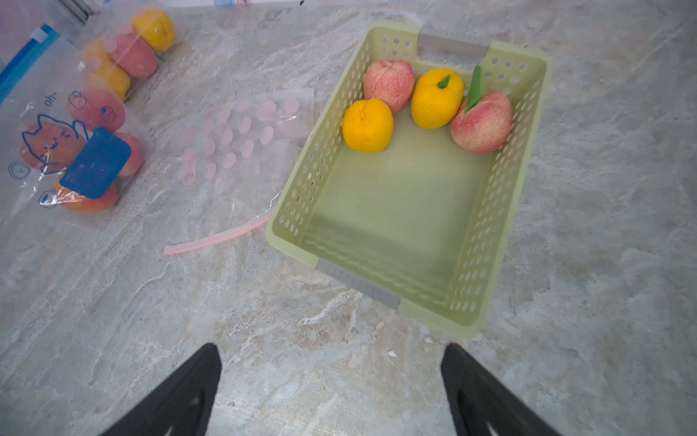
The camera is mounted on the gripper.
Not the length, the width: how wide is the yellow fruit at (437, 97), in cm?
6.0 cm.

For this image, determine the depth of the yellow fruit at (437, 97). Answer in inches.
12.2 in.

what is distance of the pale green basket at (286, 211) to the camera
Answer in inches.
10.7 in.

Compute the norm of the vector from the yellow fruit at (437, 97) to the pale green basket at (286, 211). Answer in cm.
23.2 cm.

